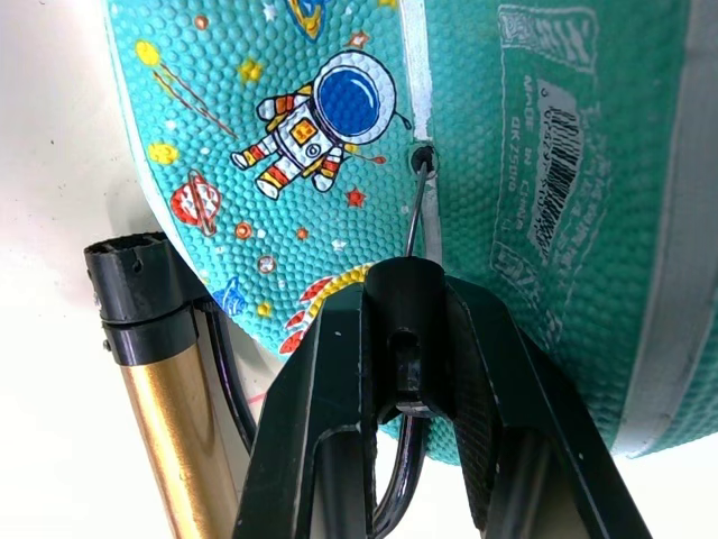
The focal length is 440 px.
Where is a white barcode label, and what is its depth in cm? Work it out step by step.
Location: (559, 131)
Endpoints: (551, 243), (562, 88)
Size in the image = √((562 − 551)² + (243 − 88)²) = 155 px
Physical size ≈ 2.6 cm
Depth = focal length × physical size ÷ size in the image = 440 × 2.6 ÷ 155 = 7.4 cm
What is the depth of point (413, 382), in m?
0.078
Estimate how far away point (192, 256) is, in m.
0.106
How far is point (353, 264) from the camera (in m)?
0.115
